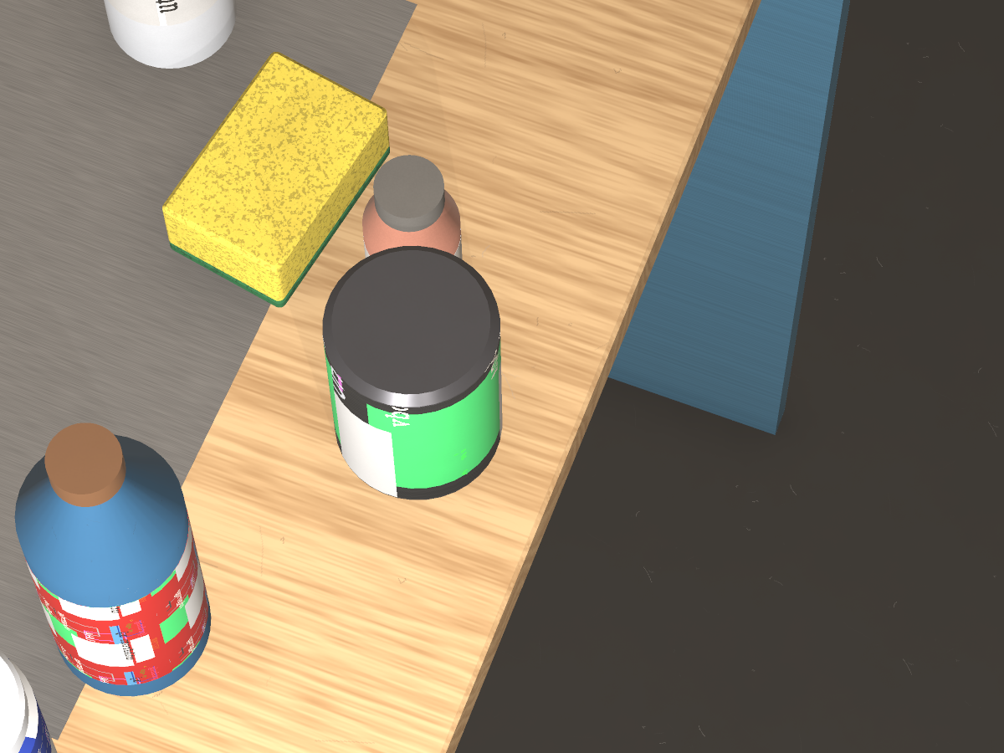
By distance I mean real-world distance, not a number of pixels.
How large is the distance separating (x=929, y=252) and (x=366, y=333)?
116.5cm

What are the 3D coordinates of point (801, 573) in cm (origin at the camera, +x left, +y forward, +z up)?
(-20.8, 248.2, -13.7)

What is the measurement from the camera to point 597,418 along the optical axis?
2.53 metres

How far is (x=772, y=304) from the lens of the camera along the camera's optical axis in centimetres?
233.9

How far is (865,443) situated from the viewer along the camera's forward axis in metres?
2.52

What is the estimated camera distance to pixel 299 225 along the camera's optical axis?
157.5 centimetres

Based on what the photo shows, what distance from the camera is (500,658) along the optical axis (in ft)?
8.06

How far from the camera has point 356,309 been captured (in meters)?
1.48

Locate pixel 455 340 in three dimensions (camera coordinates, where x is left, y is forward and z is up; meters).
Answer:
(0.019, 1.476, 0.015)

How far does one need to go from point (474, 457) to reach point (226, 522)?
0.375ft

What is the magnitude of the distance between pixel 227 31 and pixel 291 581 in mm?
273

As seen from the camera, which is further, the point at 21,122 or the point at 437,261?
the point at 21,122

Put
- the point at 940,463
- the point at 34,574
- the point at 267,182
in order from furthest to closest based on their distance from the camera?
the point at 940,463
the point at 267,182
the point at 34,574

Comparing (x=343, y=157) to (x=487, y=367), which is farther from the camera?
(x=343, y=157)

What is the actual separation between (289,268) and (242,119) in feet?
0.24

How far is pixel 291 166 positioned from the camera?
1587 millimetres

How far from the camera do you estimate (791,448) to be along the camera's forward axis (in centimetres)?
252.0
